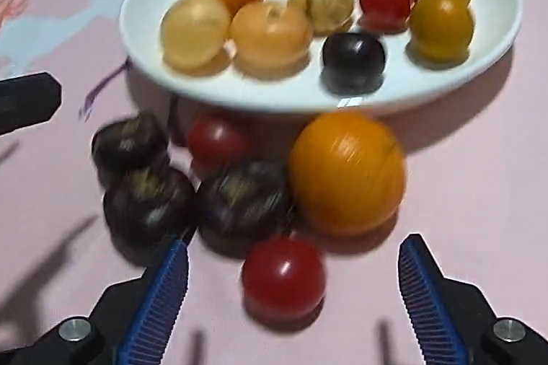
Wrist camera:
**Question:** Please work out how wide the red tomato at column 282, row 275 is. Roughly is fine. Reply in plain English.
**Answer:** It's about 29 millimeters across.

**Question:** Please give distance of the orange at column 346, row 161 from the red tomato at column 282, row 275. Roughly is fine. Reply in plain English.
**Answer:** Best guess: 46 millimeters.

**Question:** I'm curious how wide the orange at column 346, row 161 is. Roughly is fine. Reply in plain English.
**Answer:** Something like 44 millimeters.

